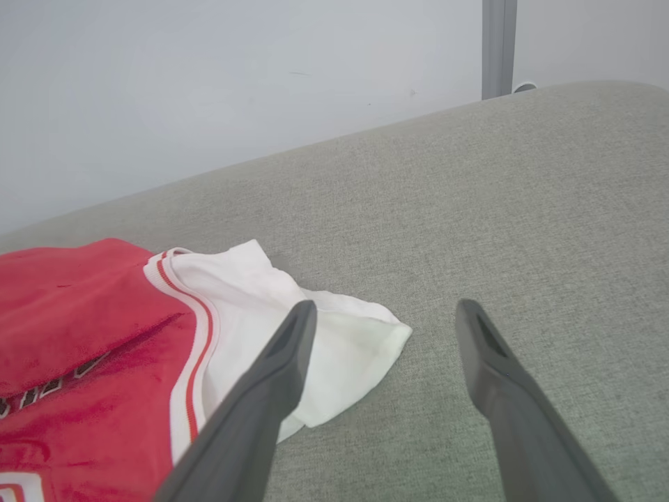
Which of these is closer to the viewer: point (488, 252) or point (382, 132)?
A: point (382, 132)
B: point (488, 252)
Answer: B
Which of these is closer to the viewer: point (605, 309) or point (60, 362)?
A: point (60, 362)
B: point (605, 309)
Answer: B
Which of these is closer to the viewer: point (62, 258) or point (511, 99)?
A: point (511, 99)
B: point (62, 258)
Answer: B
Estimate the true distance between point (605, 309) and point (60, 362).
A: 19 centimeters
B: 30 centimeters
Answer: B
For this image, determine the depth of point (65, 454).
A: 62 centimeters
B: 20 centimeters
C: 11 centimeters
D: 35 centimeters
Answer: B
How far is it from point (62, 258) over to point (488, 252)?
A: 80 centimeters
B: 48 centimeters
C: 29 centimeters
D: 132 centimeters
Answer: C
